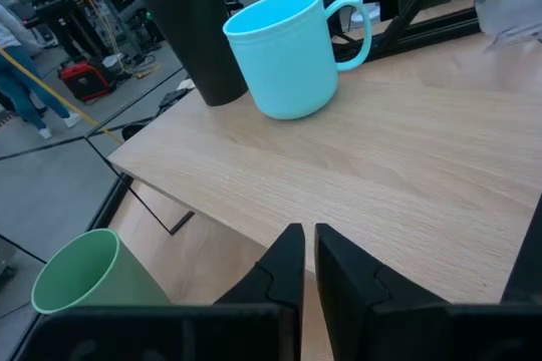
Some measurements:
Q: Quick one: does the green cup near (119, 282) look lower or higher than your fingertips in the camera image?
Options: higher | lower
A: lower
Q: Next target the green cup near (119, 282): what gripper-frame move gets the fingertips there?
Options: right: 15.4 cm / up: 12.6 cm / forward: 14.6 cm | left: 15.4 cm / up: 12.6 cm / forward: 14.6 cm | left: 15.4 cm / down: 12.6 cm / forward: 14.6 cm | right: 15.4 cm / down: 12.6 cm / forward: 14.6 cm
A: left: 15.4 cm / down: 12.6 cm / forward: 14.6 cm
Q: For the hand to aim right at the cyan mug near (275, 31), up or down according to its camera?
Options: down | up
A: up
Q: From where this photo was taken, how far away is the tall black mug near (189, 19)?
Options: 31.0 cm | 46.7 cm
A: 31.0 cm
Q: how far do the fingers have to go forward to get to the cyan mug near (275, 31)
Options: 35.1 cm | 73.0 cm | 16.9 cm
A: 16.9 cm
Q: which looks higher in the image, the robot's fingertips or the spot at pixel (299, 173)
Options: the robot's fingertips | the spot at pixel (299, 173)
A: the spot at pixel (299, 173)
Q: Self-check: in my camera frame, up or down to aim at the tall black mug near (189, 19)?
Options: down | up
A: up
